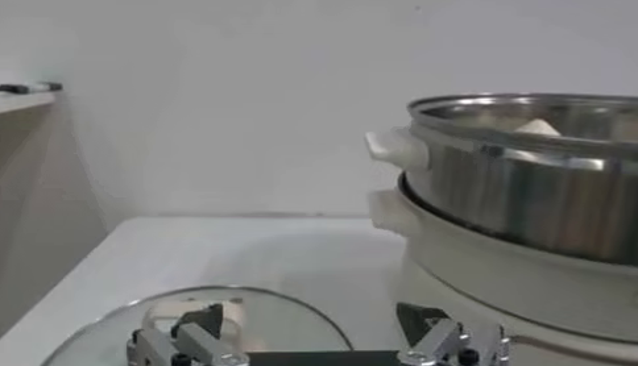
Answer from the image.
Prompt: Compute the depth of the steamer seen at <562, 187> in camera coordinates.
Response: ~268 mm

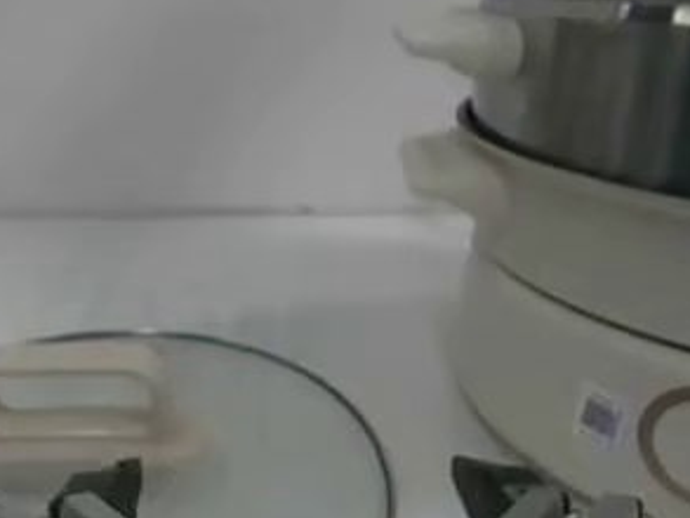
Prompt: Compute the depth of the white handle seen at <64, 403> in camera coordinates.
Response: ~352 mm

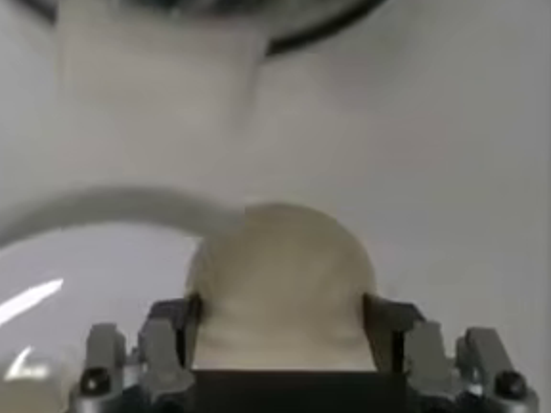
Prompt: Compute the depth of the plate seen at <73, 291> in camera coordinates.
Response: ~442 mm

